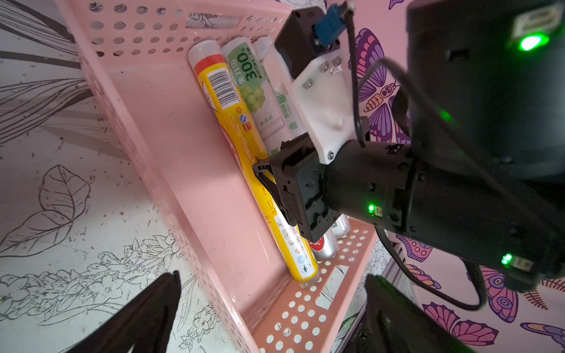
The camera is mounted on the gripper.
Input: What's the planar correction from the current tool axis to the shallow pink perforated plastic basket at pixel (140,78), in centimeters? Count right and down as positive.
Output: -13.3, -7.7
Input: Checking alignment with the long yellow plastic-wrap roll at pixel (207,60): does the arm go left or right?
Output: left
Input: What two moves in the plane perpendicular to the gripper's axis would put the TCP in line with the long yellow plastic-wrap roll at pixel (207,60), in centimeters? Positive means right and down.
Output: -7.1, -9.3
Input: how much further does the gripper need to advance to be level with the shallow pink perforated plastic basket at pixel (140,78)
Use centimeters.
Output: 15.5
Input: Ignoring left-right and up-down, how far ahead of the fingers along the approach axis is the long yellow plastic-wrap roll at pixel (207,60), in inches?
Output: 7.1
